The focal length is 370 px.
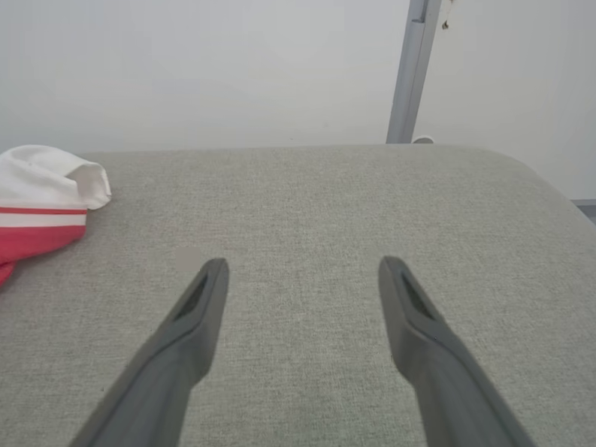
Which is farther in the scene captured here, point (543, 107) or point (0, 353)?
point (543, 107)

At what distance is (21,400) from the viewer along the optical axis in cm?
19.0

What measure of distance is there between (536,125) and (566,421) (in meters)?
0.64

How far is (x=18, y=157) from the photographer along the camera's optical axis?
24.6 cm

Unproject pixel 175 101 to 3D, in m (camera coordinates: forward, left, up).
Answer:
(0.512, 0.172, 0.173)

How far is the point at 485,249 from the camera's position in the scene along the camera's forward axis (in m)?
0.30

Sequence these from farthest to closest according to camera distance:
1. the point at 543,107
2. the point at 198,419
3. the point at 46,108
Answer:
the point at 543,107 → the point at 46,108 → the point at 198,419

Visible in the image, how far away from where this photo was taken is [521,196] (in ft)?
1.21

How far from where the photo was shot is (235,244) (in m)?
0.28

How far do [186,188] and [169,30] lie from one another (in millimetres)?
256

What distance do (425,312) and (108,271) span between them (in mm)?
229

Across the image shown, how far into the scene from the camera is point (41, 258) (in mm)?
256

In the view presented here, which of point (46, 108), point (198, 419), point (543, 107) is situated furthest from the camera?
point (543, 107)

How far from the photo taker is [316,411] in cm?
19.5

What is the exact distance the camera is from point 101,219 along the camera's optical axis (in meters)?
0.29

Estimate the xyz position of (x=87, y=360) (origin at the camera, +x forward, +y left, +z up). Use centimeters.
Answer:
(20.6, 11.6, -7.6)

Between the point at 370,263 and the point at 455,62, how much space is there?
48.0cm

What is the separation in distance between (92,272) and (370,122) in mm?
460

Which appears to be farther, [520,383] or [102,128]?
[102,128]

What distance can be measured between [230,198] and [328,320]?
0.14m

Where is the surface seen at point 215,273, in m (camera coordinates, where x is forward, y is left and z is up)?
(0.101, 0.022, -0.014)

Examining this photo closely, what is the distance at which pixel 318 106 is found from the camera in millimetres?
550

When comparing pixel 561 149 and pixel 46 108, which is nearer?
pixel 46 108
